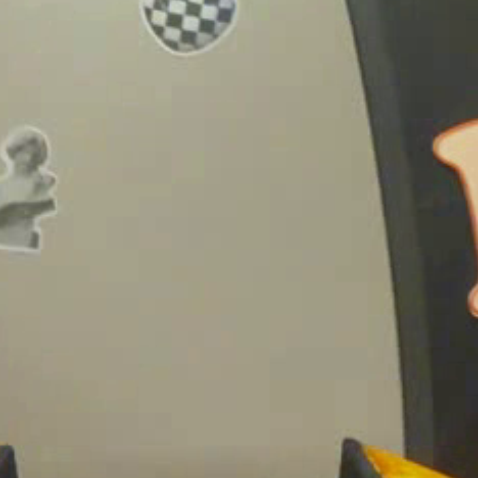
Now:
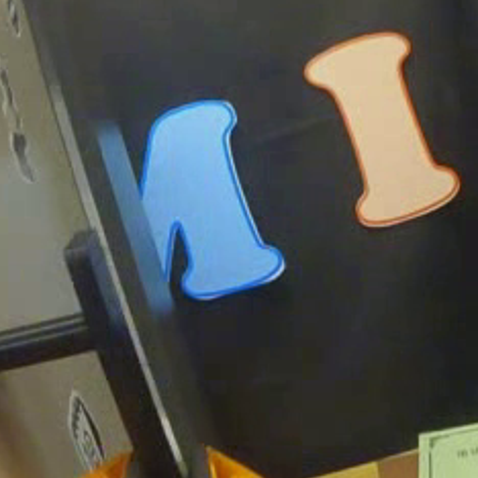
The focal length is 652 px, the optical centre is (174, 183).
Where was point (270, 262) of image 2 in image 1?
hidden
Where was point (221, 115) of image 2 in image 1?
hidden
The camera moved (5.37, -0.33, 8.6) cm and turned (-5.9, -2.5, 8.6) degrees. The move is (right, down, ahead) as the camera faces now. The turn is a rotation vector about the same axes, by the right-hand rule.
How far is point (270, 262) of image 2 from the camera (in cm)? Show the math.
Match in image 1: hidden, so can't triangulate
Depth ≈ 91.8 cm
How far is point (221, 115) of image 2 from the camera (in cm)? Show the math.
Match in image 1: hidden, so can't triangulate
Depth ≈ 90.9 cm
